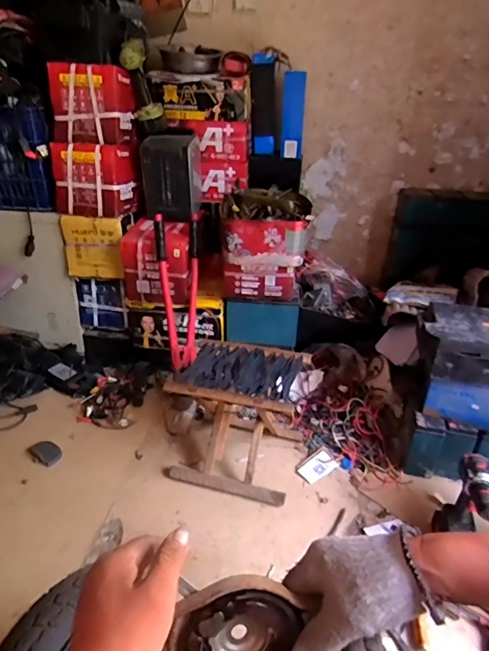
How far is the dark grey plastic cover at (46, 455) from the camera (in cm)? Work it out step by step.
Opposite edges: (37, 442), (54, 464)
Real size ≈ 7.6 cm
Size in pixels = sqrt((54 - 37)^2 + (464 - 442)^2) = 28 px
Focal length ≈ 440 px
Depth = focal length * real size / size in pixels = 440 * 7.6 / 28 = 119.4 cm
